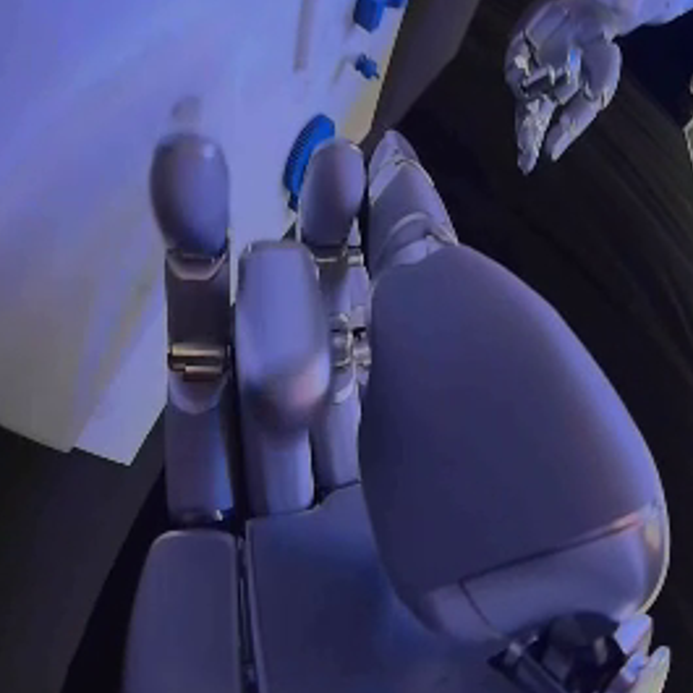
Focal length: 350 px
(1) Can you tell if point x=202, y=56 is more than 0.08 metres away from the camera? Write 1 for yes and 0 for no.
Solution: 1
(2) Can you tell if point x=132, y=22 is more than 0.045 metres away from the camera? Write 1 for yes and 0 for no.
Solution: 1
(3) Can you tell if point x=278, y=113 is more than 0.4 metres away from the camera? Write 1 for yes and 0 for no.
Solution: 0
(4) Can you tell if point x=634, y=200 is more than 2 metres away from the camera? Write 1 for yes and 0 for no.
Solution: 0
